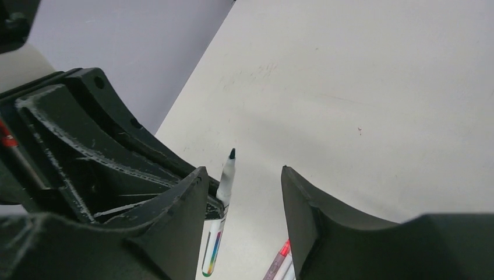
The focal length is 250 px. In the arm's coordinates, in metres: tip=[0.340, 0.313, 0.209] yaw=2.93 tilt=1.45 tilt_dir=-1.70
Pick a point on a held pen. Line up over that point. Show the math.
Held pen: at (225, 177)
Where the gripper would land: (353, 229)
Offset right in the image ≈ -0.020 m
Offset up in the image ≈ 0.003 m
Image right, in the arm's axes = (cos(yaw), sin(yaw)) = (cos(2.93), sin(2.93)) = (-0.978, 0.210)
Image up, in the arm's axes = (-sin(yaw), cos(yaw)) = (-0.210, -0.978)
Move = offset right · image right + offset up · image up = -0.020 · (-0.978, 0.210) + 0.003 · (-0.210, -0.978) = (0.019, -0.007) m
New position = tip + move = (0.340, 0.313) + (0.019, -0.007) = (0.359, 0.306) m
Length of the move = √(0.019² + (-0.007)²) = 0.02025 m
Lined up to begin with (within 0.02 m)? 0.02025 ≥ 0.02, so no
